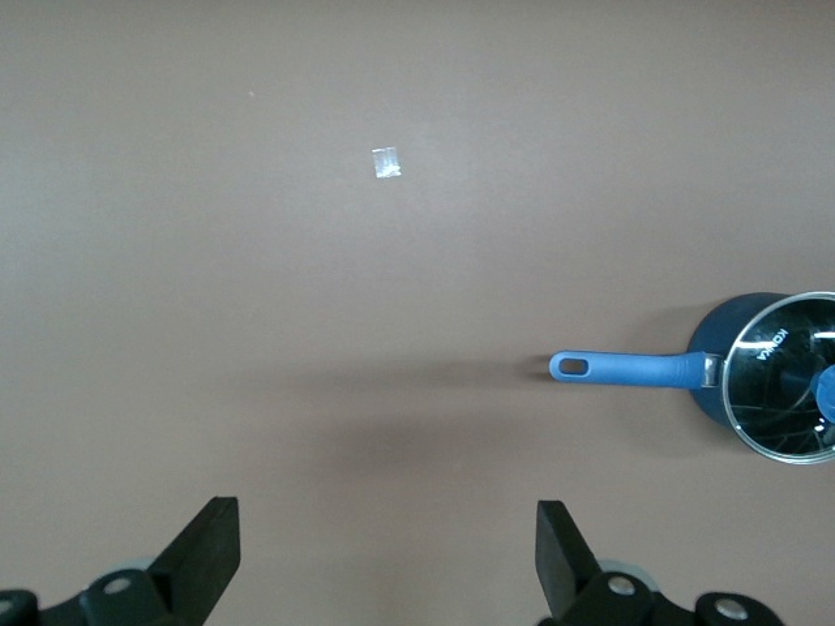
Input: Straight-line distance, gripper fingertips to the small pale scrap? Measure in centimeters. Number only.
Output: 44.6
